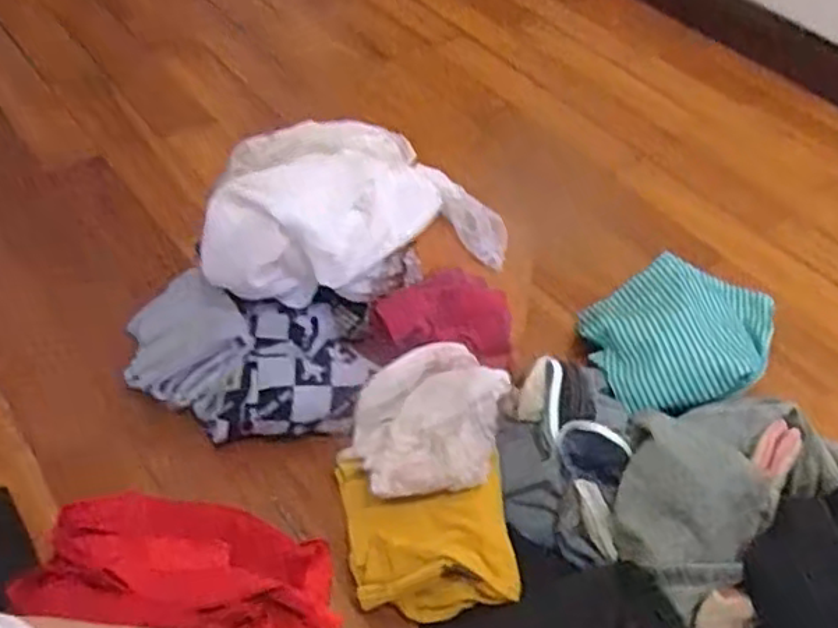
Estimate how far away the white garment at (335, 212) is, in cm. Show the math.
Edges: (200, 251), (504, 224)
Physical size ≈ 33.8 cm
Size in the image = √((504 − 200)² + (251 − 224)²) = 305 px
Focal length ≈ 790 px
Distance = focal length × physical size ÷ size in the image = 790 × 33.8 ÷ 305 = 87.5 cm
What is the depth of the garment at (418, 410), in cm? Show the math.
Edges: (353, 419), (499, 419)
Physical size ≈ 14.9 cm
Size in the image = 499 − 353 = 146 px
Distance = focal length × physical size ÷ size in the image = 790 × 14.9 ÷ 146 = 80.6 cm
